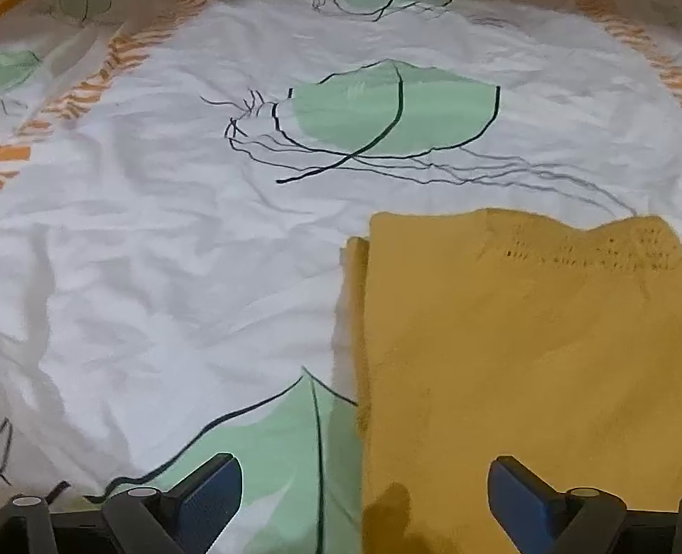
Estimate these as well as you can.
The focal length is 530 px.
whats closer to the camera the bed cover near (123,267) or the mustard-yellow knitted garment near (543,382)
the mustard-yellow knitted garment

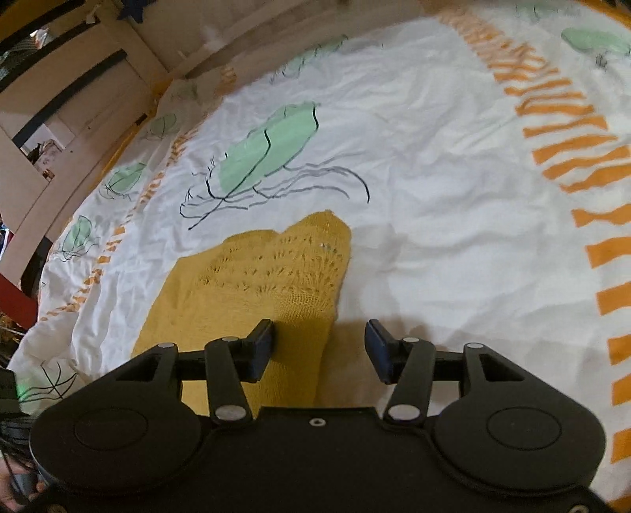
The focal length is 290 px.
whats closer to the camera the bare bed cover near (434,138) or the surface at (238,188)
the bare bed cover near (434,138)

